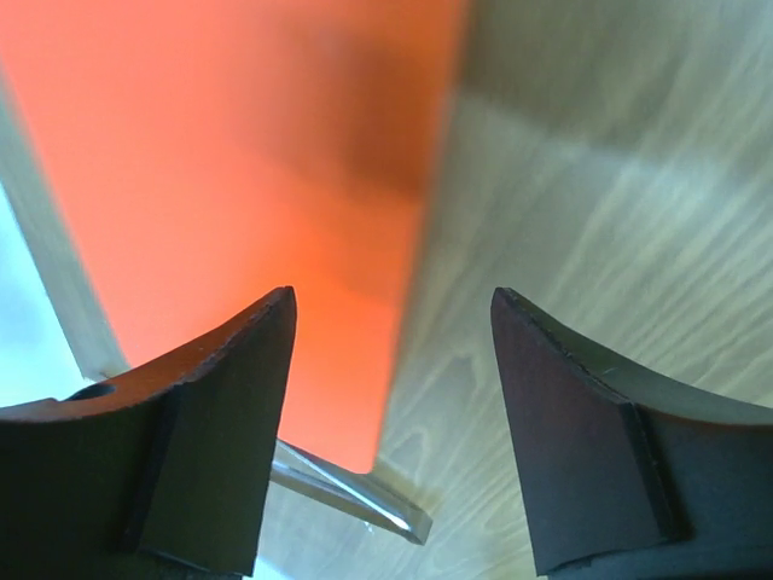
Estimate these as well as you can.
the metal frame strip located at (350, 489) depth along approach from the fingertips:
0.051 metres.
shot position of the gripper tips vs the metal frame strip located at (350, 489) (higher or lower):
Higher.
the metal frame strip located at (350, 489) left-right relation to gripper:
Left.
